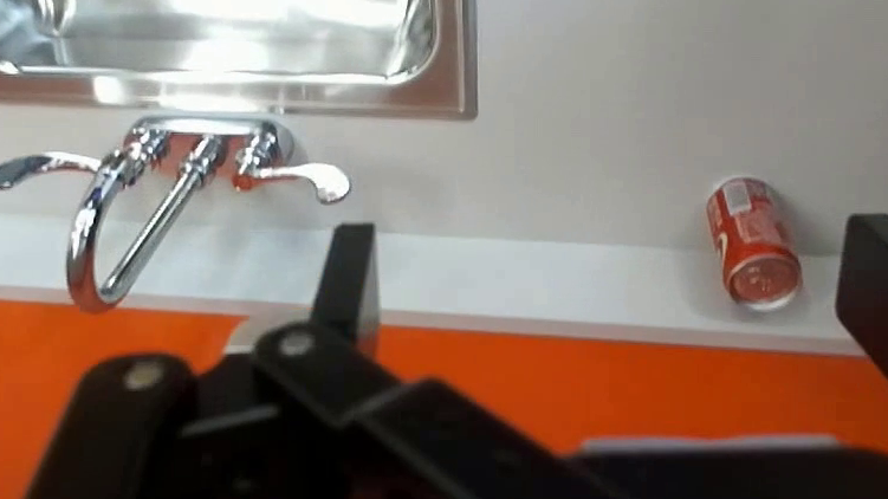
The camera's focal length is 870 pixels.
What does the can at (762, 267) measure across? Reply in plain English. To fit around the can at (762, 267), the fingers should spread 5.5 cm.
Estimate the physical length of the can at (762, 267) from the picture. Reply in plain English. The longest measurement of the can at (762, 267) is around 11.5 cm.
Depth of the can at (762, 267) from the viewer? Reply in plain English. Measured from the camera, the can at (762, 267) is 67.4 cm away.
